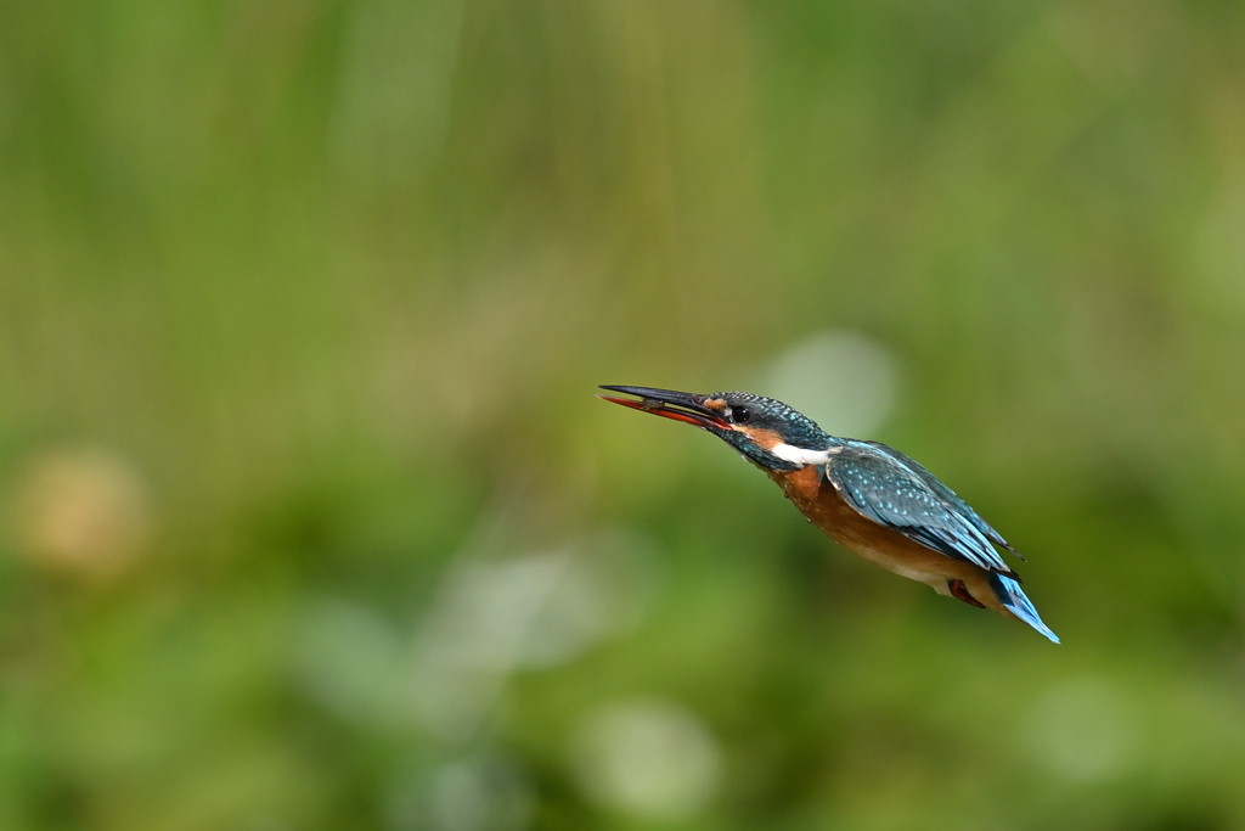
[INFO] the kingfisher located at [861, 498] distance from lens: 58.3 centimetres
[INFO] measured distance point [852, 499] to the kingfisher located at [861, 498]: 0.4 centimetres
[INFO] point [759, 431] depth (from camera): 61.4 centimetres
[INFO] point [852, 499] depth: 57.9 centimetres
